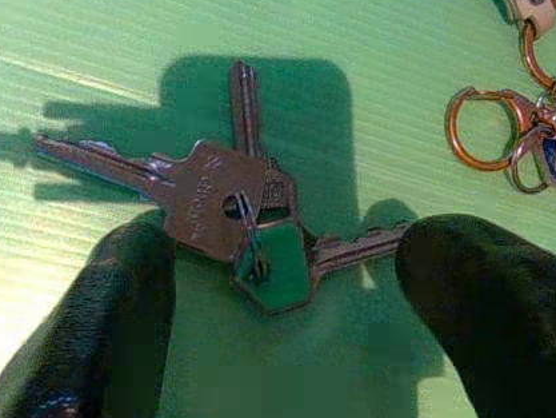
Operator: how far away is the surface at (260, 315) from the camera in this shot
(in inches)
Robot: 4.5 in
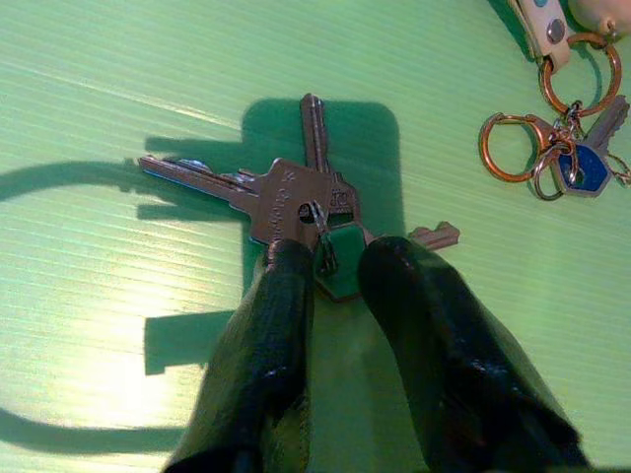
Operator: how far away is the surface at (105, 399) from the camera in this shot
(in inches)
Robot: 3.7 in
